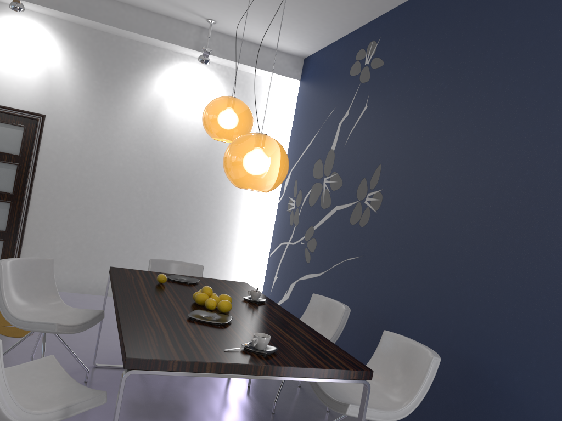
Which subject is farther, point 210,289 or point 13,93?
point 13,93

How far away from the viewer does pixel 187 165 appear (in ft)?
20.8

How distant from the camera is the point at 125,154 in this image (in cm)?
607

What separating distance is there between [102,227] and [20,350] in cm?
238

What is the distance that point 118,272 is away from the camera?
11.8 ft

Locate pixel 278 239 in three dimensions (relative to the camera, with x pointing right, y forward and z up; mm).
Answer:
(-32, 6290, -372)

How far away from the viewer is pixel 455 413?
3.04m

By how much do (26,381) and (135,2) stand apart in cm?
464

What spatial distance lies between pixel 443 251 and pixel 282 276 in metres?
2.84

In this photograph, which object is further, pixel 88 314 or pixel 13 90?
pixel 13 90

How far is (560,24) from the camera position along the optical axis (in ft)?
9.18

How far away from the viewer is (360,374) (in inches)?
88.7

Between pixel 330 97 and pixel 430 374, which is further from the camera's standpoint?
pixel 330 97

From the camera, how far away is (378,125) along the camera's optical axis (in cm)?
446

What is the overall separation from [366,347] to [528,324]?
1608 millimetres

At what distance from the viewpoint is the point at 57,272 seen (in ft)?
19.3

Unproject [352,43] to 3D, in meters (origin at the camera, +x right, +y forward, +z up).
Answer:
(0.77, 5.26, 1.81)

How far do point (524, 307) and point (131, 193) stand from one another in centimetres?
476

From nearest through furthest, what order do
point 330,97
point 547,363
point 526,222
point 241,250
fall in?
point 547,363 < point 526,222 < point 330,97 < point 241,250

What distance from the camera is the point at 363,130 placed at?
185 inches

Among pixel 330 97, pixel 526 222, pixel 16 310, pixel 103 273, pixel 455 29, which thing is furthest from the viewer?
pixel 103 273

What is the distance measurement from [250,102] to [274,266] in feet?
7.31

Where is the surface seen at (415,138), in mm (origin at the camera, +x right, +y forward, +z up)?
(1078, 3911, 580)
